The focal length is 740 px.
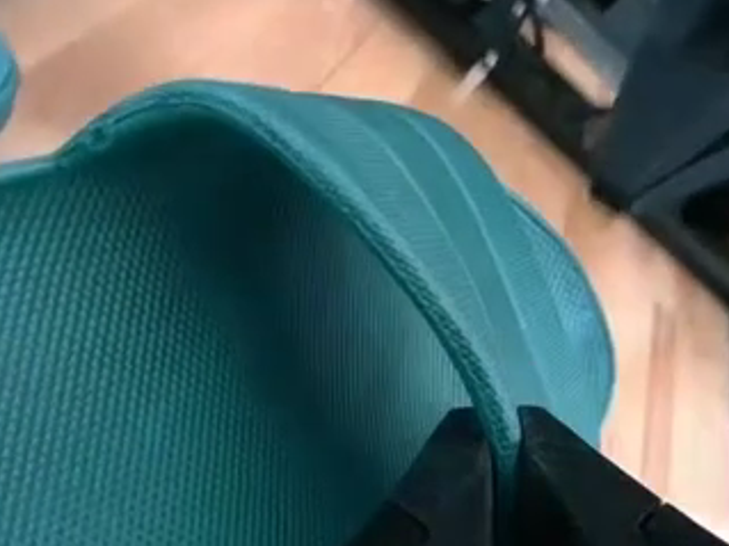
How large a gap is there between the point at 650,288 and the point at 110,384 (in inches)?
19.64

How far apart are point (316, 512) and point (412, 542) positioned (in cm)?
8.0

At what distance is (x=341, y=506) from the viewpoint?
0.14m

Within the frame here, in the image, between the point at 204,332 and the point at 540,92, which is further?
the point at 540,92

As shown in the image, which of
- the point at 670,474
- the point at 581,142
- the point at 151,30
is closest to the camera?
the point at 151,30

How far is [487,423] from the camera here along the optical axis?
0.09 m

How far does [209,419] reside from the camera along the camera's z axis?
0.14 metres

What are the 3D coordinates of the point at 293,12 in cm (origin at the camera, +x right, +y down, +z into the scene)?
(-4.3, -16.0, 46.7)

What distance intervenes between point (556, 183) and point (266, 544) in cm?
46.4

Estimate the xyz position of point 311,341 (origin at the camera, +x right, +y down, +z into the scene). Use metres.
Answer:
(-0.010, 0.014, 0.146)

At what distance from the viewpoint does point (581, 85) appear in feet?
2.21

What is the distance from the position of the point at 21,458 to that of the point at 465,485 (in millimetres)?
85

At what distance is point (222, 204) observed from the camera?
13.9 cm

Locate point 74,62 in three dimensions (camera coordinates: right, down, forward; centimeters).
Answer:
(-12.9, -9.4, 34.2)

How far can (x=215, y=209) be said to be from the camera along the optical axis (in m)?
0.14

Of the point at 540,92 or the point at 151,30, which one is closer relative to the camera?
the point at 151,30

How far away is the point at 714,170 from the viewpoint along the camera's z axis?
16.2 cm

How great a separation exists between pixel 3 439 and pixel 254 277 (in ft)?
0.17

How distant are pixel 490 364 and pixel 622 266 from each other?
489 mm

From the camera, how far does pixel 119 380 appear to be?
133 millimetres

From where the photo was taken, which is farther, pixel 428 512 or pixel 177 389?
pixel 177 389

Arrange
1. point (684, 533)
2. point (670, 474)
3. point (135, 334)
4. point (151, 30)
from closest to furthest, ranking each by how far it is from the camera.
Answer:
point (684, 533) → point (135, 334) → point (151, 30) → point (670, 474)

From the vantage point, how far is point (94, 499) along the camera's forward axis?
12.8 cm
